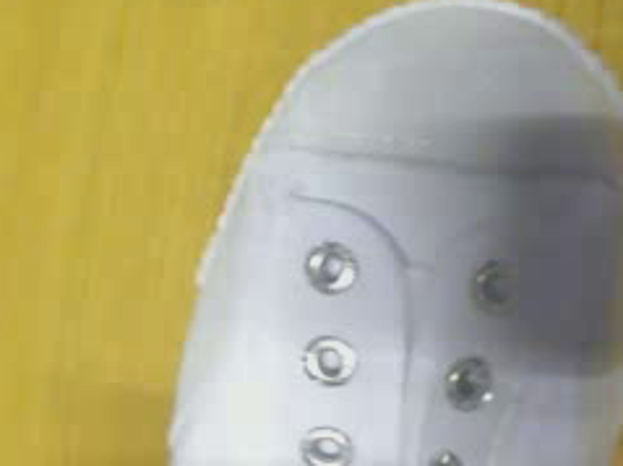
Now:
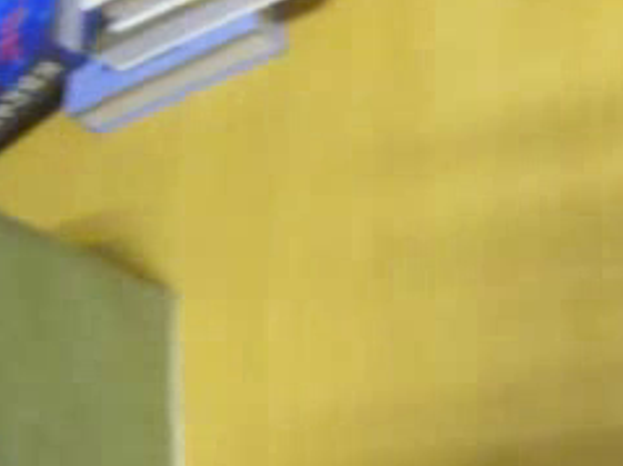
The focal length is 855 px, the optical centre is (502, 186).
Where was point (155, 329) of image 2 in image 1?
out of view
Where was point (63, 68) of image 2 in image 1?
out of view
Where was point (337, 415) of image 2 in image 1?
[142, 206]
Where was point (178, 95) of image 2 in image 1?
out of view
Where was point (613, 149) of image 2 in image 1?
out of view
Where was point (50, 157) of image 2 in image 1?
out of view
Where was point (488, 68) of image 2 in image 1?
out of view
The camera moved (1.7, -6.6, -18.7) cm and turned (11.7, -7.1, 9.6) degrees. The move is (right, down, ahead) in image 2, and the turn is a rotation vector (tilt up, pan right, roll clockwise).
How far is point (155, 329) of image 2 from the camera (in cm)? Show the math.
Same point in image 1: out of view, so can't triangulate
Depth: about 45.0 cm
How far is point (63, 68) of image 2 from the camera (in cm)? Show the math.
Same point in image 1: out of view, so can't triangulate
Depth: about 54.8 cm
